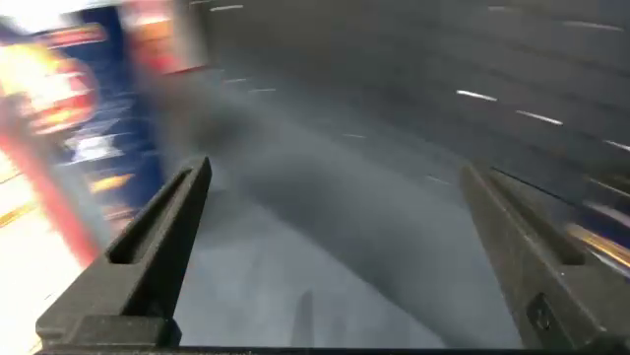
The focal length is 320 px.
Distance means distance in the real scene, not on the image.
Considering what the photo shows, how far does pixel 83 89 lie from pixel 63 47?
0.031 metres

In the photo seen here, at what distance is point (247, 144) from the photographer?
42.7 cm

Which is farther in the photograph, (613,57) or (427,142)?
(427,142)

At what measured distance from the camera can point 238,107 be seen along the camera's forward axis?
48.4cm

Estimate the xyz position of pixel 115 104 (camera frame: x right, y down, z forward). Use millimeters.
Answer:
(-157, -58, 258)

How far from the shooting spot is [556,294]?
0.073 m

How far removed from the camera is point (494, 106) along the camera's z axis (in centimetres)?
31.0

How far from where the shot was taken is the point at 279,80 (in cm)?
48.2

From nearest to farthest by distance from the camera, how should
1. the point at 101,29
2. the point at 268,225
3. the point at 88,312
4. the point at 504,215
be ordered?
the point at 88,312 < the point at 504,215 < the point at 101,29 < the point at 268,225

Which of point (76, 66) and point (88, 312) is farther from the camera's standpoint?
point (76, 66)

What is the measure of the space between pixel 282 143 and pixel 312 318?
0.766 ft

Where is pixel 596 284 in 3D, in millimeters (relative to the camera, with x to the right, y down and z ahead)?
(63, 24, 71)

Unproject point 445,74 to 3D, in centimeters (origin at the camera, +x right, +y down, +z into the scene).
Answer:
(13.6, -10.3, 32.6)

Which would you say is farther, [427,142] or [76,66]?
[427,142]

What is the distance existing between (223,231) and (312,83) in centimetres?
23.4

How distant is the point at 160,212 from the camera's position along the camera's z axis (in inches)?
3.69

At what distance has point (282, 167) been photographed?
40.3cm

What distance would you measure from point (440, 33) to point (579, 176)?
18.2 centimetres

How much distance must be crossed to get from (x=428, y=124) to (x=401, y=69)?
0.069 m

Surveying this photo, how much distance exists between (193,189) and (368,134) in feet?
1.111

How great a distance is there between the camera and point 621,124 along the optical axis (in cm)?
25.7

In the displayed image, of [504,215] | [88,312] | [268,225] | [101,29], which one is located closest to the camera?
[88,312]

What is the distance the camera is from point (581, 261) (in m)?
0.078
